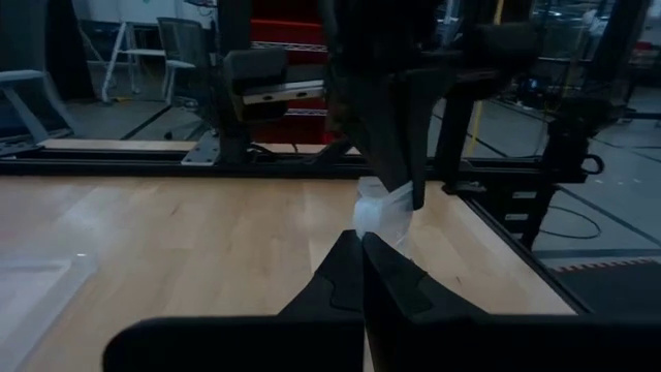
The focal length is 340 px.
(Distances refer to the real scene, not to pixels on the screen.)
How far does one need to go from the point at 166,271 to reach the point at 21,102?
173.0 cm

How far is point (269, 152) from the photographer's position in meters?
0.57

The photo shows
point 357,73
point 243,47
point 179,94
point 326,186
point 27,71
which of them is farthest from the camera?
point 179,94

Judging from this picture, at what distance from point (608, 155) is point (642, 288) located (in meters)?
2.70

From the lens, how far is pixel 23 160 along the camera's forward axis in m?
0.51

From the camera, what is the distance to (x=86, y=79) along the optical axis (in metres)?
3.67

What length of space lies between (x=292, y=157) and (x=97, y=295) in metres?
0.35

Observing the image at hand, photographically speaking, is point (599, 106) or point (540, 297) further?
point (599, 106)

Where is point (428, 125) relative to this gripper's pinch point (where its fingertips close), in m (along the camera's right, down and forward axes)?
(0.046, -0.056, 0.086)

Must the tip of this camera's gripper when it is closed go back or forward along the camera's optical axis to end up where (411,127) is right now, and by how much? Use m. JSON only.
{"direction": "forward", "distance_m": 0.081}

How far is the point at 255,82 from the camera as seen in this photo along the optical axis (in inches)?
7.02

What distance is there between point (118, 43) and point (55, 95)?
2.82m

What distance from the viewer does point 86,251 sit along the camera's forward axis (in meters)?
0.35

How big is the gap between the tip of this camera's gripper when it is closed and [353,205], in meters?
0.38

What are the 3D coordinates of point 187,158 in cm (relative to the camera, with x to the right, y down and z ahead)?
(-23.8, -5.0, 54.7)

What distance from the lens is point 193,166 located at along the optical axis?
527 millimetres

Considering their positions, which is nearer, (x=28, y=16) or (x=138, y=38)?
(x=28, y=16)

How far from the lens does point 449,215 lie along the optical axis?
476mm

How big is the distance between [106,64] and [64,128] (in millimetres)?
2847

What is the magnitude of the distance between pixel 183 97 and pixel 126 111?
138.9cm

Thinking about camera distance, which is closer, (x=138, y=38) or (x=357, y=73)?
(x=357, y=73)

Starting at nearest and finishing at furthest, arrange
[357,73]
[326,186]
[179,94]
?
1. [357,73]
2. [326,186]
3. [179,94]

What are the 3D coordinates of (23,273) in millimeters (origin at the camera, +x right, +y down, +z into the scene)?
(-291, 79, 311)

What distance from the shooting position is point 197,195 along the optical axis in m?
0.48

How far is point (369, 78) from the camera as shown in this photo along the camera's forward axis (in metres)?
0.19

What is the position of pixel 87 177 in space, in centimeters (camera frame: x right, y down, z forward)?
(-37.6, -1.8, 50.8)

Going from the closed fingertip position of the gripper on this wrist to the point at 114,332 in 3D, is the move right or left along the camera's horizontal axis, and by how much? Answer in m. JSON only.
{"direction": "left", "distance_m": 0.182}
